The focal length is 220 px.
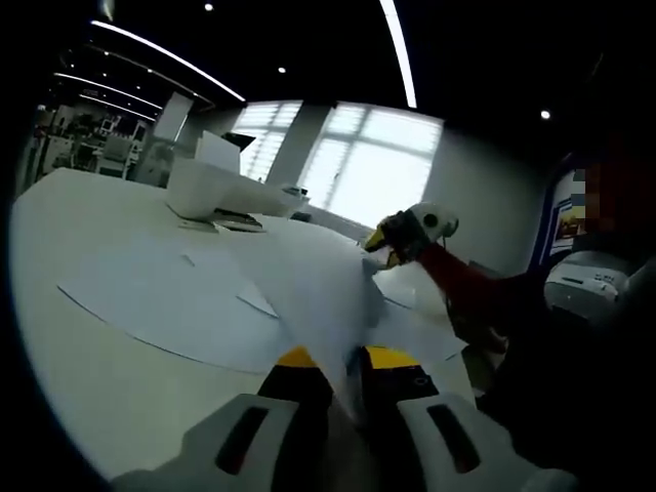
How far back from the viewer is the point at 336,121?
295.6 cm

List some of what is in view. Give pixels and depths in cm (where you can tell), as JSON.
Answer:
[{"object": "large white paper sheet", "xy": [328, 287]}, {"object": "white machine", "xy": [584, 282]}, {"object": "white table", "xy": [92, 379]}, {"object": "white printer-like box", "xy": [220, 190], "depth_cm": 45.8}]

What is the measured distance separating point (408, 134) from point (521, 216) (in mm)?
1901

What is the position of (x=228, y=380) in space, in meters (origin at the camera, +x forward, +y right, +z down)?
(0.111, -0.079, 0.093)

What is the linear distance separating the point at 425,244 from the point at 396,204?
2.38m

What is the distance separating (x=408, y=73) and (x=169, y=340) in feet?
8.37

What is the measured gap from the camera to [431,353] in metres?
0.27

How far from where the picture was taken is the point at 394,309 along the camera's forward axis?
1.390ft

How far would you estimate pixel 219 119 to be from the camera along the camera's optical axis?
3935 mm

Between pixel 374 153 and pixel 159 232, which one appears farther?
pixel 374 153

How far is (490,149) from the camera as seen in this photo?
2223mm

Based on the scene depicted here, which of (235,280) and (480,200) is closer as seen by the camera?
(235,280)

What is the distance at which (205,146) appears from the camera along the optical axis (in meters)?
0.61

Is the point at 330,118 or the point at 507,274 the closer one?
the point at 507,274

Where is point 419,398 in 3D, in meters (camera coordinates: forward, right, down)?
(0.058, 0.027, 0.054)

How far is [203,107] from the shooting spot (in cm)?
413.2

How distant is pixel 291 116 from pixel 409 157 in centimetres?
220.0

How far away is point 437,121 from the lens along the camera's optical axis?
2.48m
